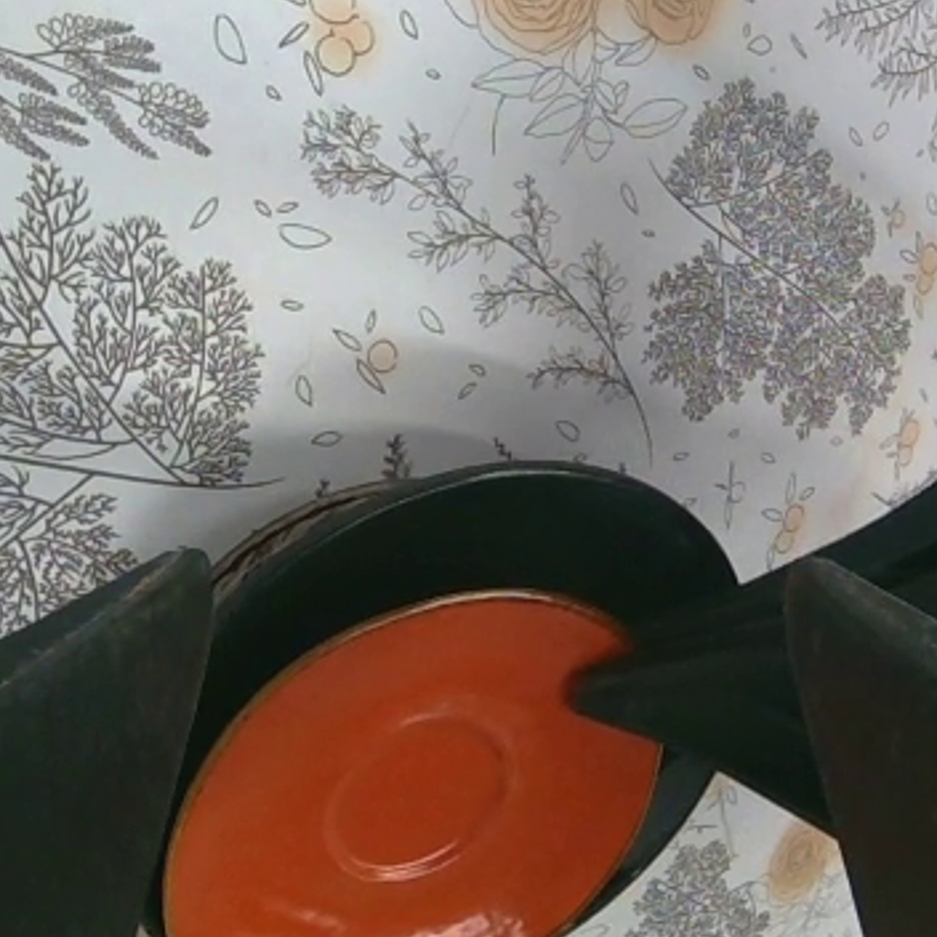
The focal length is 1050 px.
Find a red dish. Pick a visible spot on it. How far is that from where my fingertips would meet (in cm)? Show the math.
Where the fingertips would meet: at (496, 580), depth ≈ 14.9 cm
Red dish: at (400, 823), depth ≈ 23.7 cm
Forward = object depth - fingertip depth = 23.7 - 14.9 = 8.8 cm
Right of the fingertips ≈ -2.3 cm
Down from the fingertips ≈ 6.6 cm
Distance = √(forward² + right² + down²) = √(8.8² + (-2.3)² + 6.6²) = 11.2 cm
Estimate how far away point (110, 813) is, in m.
0.113
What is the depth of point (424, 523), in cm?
20.5
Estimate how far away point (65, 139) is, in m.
0.180
